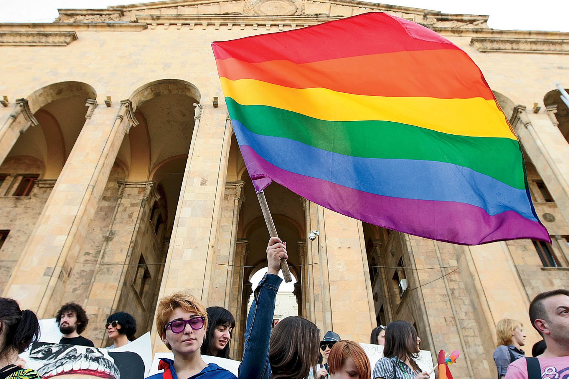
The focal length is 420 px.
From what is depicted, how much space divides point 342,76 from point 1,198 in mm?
16671

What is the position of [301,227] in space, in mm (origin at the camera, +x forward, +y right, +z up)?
(20940, 840, -1897)

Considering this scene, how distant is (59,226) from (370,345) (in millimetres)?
8222

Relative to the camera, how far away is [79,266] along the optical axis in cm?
1451

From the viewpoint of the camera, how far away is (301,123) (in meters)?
4.43

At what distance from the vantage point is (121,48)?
15.6 meters

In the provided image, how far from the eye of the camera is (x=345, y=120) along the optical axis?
15.3 ft

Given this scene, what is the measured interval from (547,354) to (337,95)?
10.6 feet

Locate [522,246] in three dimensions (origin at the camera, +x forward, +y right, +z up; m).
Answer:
(15.34, 8.75, -2.08)

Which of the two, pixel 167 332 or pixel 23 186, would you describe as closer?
pixel 167 332

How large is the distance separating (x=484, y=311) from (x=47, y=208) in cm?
1116

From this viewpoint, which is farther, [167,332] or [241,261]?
[241,261]

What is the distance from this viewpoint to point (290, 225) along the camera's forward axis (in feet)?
71.5

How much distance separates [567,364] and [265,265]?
23.1 m

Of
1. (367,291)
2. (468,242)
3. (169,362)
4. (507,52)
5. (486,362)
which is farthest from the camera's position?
(507,52)

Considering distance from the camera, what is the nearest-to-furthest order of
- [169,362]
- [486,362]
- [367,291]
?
[169,362], [367,291], [486,362]

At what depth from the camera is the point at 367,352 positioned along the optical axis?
252 inches

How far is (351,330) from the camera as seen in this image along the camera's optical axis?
29.6 feet

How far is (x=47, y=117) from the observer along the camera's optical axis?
54.5ft

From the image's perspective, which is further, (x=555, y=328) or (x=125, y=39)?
(x=125, y=39)

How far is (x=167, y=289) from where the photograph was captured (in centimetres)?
933

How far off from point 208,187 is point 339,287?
4.32m

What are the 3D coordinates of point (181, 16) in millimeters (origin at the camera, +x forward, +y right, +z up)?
(16600, -4122, 6920)
